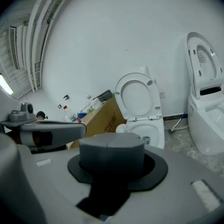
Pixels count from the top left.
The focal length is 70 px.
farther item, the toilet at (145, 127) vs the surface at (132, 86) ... the toilet at (145, 127)
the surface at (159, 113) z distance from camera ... 44.8 centimetres
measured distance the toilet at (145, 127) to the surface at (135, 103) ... 26.3 centimetres
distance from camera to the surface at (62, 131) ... 8.3 centimetres
